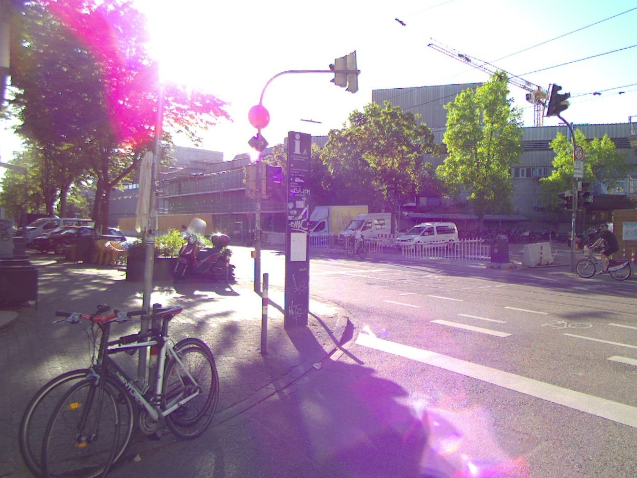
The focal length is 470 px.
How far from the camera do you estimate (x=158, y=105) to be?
3.72 meters

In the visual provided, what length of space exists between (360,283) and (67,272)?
7.83 meters

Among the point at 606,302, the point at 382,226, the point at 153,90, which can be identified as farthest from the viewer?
the point at 382,226

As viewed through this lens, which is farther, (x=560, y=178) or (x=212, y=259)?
(x=560, y=178)

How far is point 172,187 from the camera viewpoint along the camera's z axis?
76.7m

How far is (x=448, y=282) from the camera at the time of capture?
13299 millimetres

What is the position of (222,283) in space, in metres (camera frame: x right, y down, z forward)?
(-2.44, 1.08, 12.07)

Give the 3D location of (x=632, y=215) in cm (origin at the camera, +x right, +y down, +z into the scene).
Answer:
(1528, -111, 2317)

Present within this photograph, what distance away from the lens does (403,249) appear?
88.9 ft

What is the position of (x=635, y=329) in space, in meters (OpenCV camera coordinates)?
(4.86, 1.32, 7.33)

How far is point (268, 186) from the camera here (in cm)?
1146

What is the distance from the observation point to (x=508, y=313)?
8604 mm

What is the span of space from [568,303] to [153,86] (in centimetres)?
927

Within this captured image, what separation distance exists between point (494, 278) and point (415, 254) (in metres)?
12.0

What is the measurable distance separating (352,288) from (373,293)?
94 cm

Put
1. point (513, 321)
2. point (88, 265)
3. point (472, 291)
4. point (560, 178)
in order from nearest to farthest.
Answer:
point (513, 321), point (472, 291), point (88, 265), point (560, 178)

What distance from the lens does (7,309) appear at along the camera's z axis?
21.5 feet

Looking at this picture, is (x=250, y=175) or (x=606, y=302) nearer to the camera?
(x=606, y=302)

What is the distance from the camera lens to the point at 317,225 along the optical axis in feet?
134

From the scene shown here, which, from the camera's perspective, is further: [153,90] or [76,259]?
[76,259]

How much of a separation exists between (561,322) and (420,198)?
219 feet

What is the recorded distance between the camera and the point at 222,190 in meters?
62.8

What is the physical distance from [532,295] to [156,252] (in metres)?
9.35
